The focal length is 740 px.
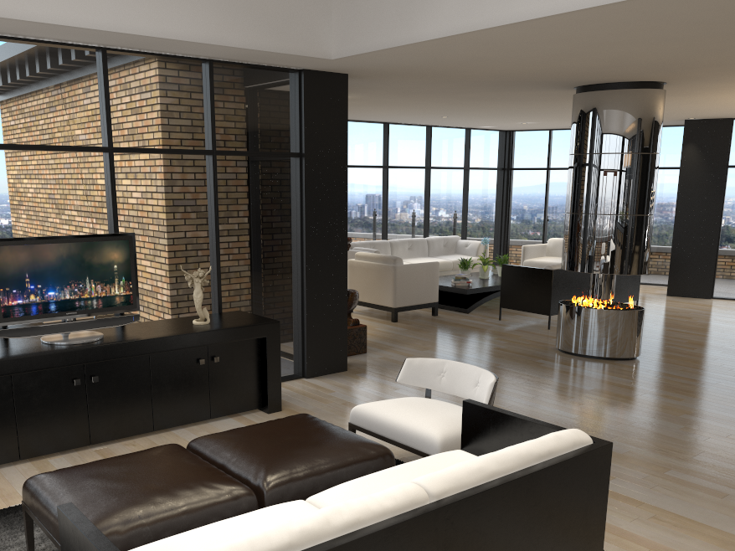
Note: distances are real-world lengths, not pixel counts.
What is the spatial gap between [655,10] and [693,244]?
27.6 feet

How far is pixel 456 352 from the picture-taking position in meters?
8.02

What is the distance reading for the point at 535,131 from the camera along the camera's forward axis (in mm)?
14226

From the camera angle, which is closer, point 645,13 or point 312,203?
point 645,13

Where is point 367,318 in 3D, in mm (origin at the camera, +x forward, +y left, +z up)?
(9960, 6, -583)

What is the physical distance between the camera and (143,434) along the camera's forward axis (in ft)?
17.3

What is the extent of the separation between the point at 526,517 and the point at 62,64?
4469mm

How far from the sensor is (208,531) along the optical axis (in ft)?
8.88

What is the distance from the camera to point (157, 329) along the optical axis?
17.7 feet

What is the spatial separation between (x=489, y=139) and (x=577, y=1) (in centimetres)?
996

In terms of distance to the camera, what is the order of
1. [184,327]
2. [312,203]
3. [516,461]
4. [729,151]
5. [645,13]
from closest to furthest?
[516,461], [645,13], [184,327], [312,203], [729,151]

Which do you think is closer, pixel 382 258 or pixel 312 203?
pixel 312 203

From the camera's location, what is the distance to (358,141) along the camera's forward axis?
39.9ft

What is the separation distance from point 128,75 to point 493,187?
9.69 metres

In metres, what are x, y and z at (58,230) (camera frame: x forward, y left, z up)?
(5.39, 2.25, 0.32)

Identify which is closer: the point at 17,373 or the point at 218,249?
the point at 17,373

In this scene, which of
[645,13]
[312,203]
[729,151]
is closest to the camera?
[645,13]

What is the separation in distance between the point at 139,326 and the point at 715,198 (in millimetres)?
9533

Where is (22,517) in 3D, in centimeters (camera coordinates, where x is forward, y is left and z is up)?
(388, 189, -132)

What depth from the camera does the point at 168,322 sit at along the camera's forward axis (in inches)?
223

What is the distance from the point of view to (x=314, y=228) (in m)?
6.74

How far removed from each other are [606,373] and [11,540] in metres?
5.46

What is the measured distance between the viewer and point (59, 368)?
4.77 metres
